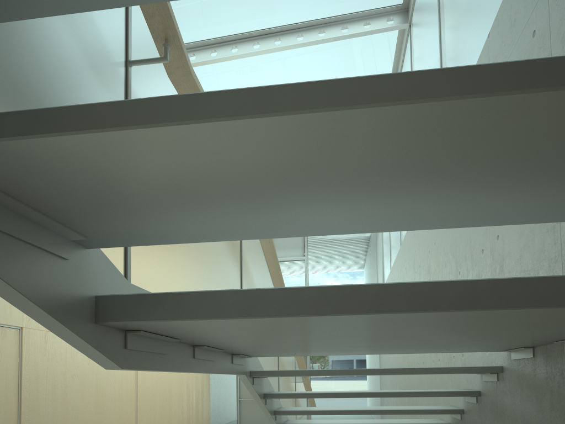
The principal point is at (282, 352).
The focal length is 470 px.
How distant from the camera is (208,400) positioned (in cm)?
1303

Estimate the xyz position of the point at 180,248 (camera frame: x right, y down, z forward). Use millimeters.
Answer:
(-393, -400, 1799)

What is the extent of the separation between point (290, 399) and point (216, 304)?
4.22m

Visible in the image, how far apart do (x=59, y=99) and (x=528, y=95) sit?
38.2 inches

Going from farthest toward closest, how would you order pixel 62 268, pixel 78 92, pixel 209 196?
pixel 78 92, pixel 62 268, pixel 209 196

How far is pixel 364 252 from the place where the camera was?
12.9m

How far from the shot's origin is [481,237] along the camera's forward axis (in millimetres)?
3115

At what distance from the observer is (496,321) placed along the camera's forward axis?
122 cm

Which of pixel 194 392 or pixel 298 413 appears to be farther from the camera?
pixel 194 392

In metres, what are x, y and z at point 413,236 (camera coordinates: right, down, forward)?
(1.70, -1.50, 6.07)

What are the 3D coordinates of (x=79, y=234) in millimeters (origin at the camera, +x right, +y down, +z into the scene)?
(-429, -248, 990)

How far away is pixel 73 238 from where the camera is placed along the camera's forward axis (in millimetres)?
1010

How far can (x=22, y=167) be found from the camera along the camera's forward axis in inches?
27.0

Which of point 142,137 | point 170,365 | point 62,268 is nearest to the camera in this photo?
point 142,137

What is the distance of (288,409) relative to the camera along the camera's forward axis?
13.0ft

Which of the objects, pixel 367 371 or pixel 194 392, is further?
pixel 194 392

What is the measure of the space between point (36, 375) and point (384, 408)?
4324 mm

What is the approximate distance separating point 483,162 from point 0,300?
568cm

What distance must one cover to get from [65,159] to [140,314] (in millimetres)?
488

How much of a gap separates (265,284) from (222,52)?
180 inches

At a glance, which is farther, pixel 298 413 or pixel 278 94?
pixel 298 413

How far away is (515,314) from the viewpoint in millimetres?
1082

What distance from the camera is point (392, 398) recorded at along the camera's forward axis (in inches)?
367
